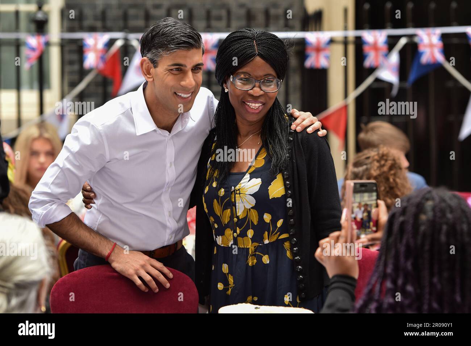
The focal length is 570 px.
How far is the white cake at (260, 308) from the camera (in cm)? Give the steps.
Edges: (218, 310), (311, 310)
Physical span ≈ 34.0 cm
Span in the image = 311 - 218 = 93 px
Distance from the camera = focal length * physical span / span in the image = 570 * 34.0 / 93 = 208.4 cm
